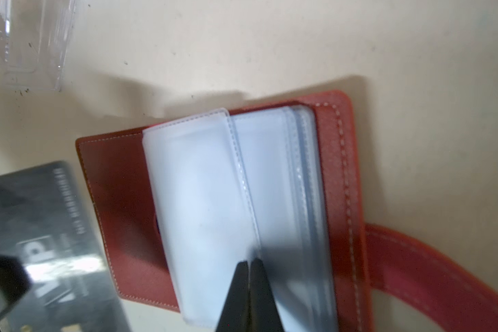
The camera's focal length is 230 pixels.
depth of the black Vip credit card @ (24, 219)
(Unit: meters) Return JSON.
Answer: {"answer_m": 0.105}
For alignment with the black Vip credit card @ (24, 219), how should the TCP move sideways and vertically in the tool frame? (Unit: meters) Return JSON. Use signs: + is right and up.
Answer: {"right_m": -0.102, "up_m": 0.013}
